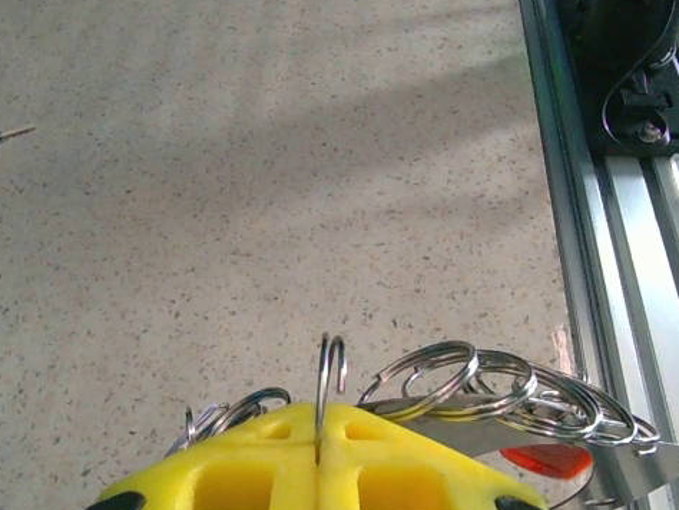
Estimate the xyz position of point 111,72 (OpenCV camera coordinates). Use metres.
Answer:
(-0.197, -0.157, 0.462)

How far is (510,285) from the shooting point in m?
0.34

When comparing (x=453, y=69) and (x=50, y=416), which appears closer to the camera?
(x=50, y=416)

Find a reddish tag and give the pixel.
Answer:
[546,459]

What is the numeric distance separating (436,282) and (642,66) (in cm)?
22.3

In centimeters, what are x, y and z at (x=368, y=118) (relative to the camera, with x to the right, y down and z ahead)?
(2.2, -10.3, 41.5)

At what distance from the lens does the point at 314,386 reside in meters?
0.31

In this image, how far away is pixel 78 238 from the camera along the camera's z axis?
371mm

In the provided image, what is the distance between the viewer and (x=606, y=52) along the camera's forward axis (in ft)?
1.30

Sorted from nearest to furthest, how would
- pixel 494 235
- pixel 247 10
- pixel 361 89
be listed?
pixel 494 235 → pixel 361 89 → pixel 247 10

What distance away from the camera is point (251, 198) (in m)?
0.38

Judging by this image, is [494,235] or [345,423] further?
[494,235]

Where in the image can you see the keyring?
(324, 371)

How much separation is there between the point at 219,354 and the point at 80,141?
0.723 ft

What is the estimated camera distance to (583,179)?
0.37 m

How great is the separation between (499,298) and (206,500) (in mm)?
282

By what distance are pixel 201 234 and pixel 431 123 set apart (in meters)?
0.18

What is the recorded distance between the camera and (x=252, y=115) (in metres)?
0.42

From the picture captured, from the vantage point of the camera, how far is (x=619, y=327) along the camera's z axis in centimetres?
31.8
